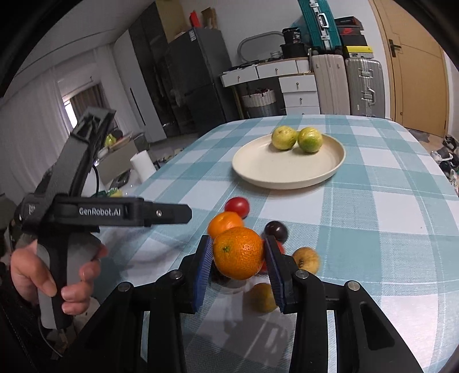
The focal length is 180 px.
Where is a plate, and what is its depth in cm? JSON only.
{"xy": [258, 172], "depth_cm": 29.8}
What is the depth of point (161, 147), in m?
2.58
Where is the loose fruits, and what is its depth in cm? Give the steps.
Location: (229, 215)
Endpoints: (207, 230), (239, 216)
Size in the image = sqrt((239 - 207)^2 + (230 - 216)^2) = 35 px
Actual size ≈ 3.8 cm
Depth = focal length * actual size / size in the image = 180 * 3.8 / 35 = 19.5 cm
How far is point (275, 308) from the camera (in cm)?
11.7
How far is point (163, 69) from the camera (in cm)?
183.3
